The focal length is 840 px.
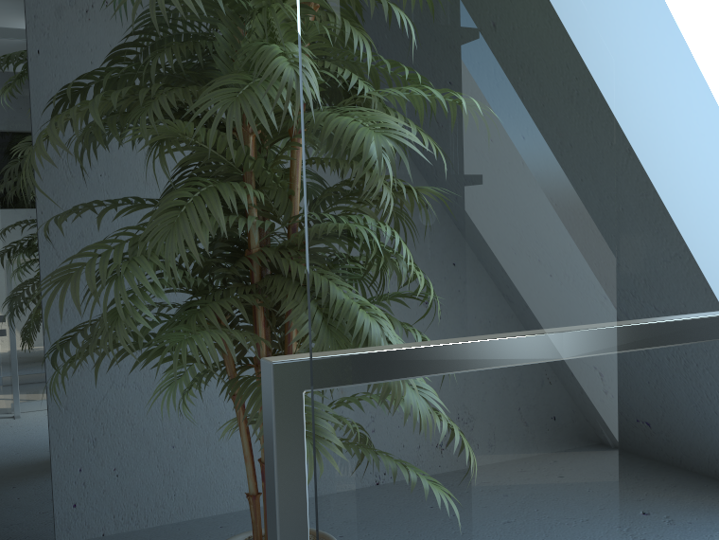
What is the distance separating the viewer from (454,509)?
688 mm

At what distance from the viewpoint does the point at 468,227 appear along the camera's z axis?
26.9 inches

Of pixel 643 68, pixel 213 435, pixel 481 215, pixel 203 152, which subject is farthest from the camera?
pixel 213 435

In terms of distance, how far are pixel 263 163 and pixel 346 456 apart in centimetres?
115

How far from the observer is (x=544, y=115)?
714 mm

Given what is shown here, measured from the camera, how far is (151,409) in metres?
2.80

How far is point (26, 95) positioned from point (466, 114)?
2273mm

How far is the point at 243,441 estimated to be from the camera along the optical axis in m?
1.87

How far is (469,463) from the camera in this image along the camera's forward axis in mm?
693

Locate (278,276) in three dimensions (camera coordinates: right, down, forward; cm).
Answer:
(-17, 1, 174)

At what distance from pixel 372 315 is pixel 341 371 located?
5 centimetres

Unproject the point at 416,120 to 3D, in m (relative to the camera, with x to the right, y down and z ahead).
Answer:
(0.05, -0.12, 0.66)

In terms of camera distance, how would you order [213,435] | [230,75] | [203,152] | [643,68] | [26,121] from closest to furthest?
[643,68] < [230,75] < [203,152] < [26,121] < [213,435]

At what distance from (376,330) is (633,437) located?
29 cm

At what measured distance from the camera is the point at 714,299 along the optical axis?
0.81 meters

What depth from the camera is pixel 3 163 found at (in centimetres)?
260

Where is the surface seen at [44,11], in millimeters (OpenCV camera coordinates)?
(-964, -791, 2622)

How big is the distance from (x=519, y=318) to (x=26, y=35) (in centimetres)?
236

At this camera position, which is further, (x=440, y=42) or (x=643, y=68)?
(x=643, y=68)

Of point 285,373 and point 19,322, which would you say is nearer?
point 285,373

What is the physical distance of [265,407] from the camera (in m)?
0.74

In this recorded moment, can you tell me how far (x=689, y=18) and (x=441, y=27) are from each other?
0.27m

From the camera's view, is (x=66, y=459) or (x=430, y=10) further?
(x=66, y=459)
